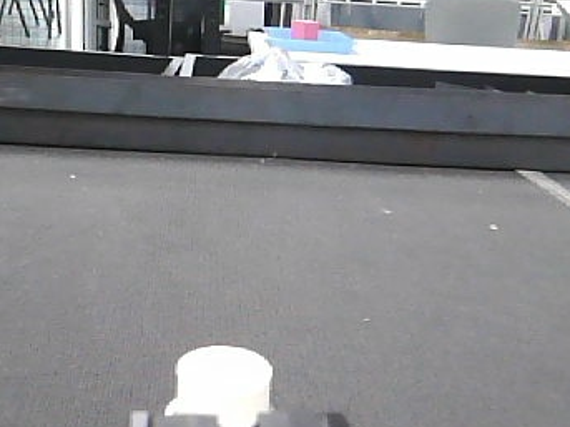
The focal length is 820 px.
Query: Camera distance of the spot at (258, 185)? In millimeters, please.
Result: 837 millimeters
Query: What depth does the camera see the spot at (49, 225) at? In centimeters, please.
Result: 68.0 centimeters
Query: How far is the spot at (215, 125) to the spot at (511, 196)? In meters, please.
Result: 0.329 meters
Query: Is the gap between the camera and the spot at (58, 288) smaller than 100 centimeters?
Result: Yes
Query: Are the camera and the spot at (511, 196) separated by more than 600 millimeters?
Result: Yes
